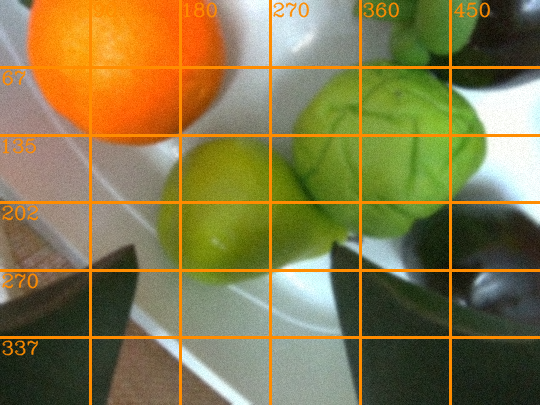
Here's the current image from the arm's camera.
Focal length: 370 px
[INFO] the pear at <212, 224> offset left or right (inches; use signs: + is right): -0.3
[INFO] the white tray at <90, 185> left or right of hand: left
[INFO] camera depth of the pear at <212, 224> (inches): 5.8
